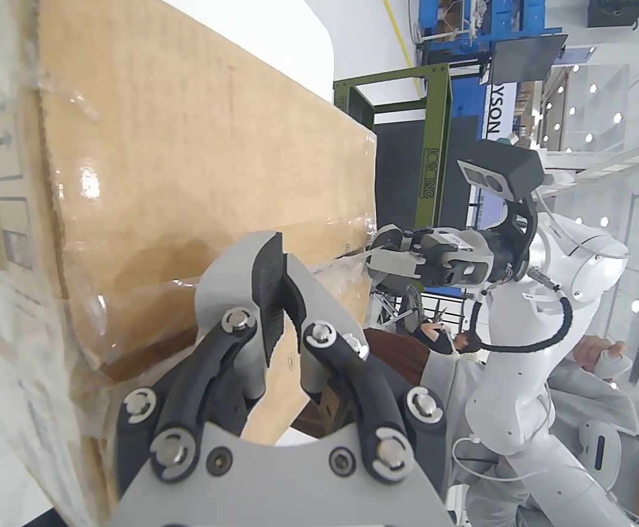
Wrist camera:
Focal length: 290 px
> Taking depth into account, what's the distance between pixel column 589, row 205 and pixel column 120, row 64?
715.0 cm
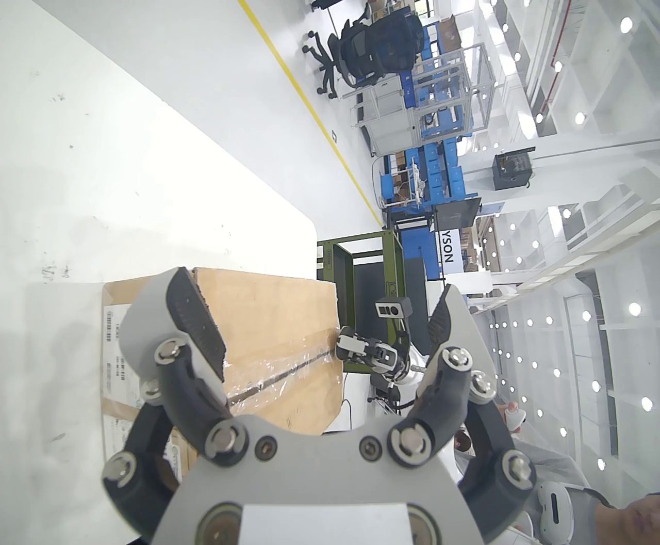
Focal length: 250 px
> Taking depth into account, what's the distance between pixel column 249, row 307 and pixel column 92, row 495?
27.2 cm
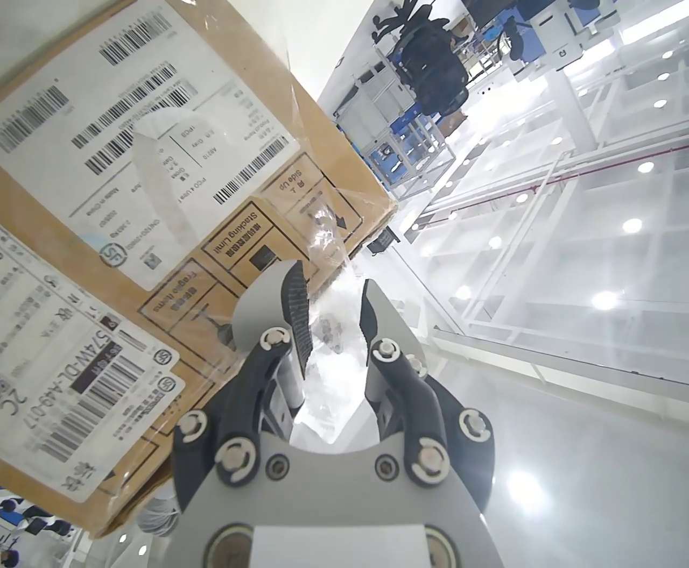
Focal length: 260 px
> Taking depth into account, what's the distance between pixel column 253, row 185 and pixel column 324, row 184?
3.6 cm
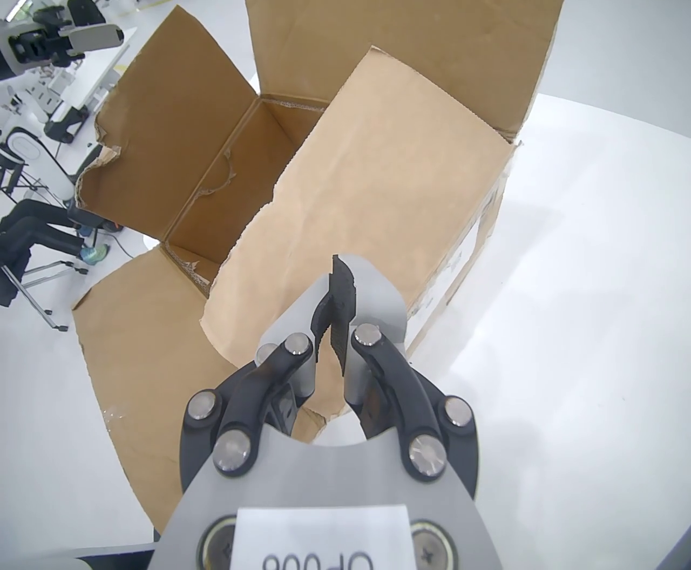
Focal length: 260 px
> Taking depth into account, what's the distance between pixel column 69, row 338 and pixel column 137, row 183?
229.3 cm
